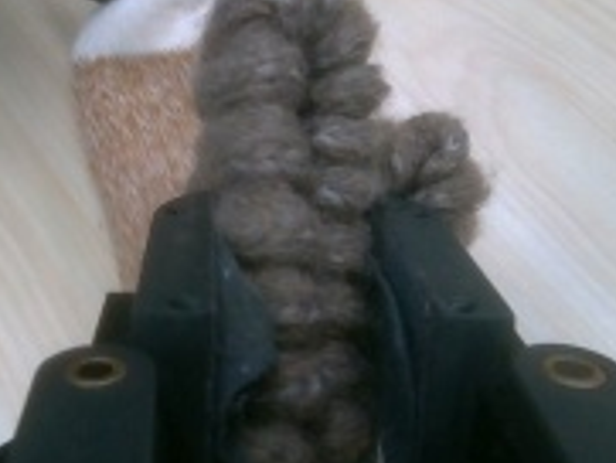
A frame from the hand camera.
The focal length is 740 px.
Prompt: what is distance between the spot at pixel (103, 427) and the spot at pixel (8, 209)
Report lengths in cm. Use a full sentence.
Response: The spot at pixel (103, 427) and the spot at pixel (8, 209) sit about 24.8cm from each other.

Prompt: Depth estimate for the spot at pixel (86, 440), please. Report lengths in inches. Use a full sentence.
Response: The spot at pixel (86, 440) has a depth from the camera of 2.4in.

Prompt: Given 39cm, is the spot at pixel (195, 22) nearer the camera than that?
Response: yes

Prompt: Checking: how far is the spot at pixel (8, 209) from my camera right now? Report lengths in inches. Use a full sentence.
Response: The spot at pixel (8, 209) has a depth from the camera of 11.3in.

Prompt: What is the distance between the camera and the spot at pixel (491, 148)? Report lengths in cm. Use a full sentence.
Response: The depth of the spot at pixel (491, 148) is 26.1cm.

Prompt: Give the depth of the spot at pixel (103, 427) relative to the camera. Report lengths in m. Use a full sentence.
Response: From where the picture was taken, the spot at pixel (103, 427) is about 0.063m away.

